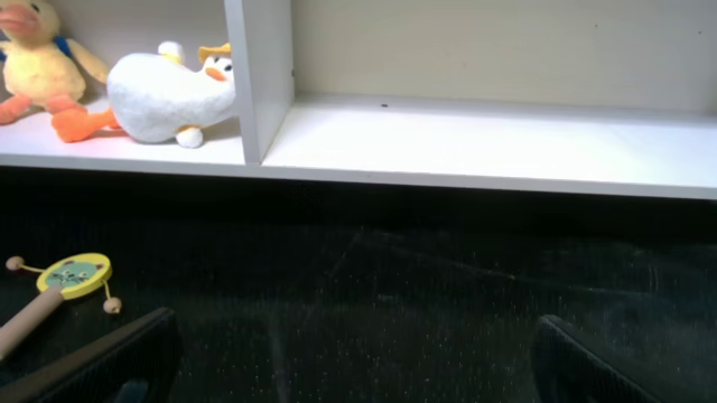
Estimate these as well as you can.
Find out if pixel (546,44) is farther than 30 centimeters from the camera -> Yep
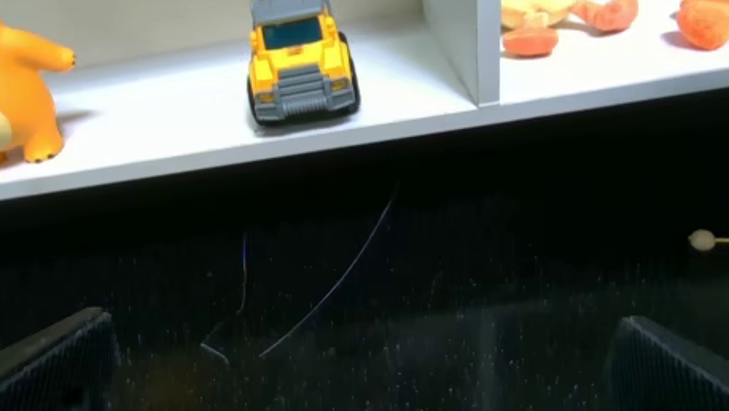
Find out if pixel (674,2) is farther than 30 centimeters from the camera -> Yep
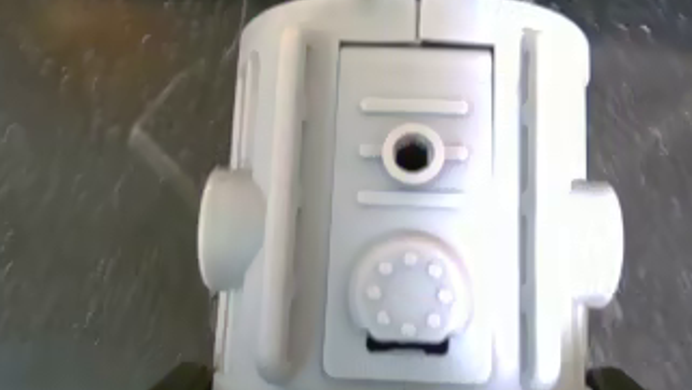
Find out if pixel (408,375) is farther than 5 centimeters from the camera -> Yep
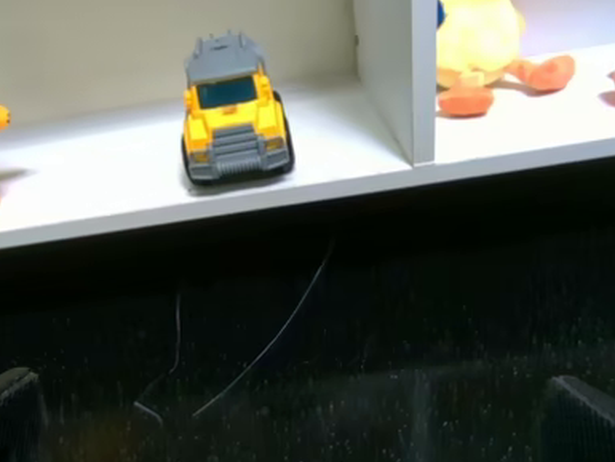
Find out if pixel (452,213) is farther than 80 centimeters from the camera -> Nope
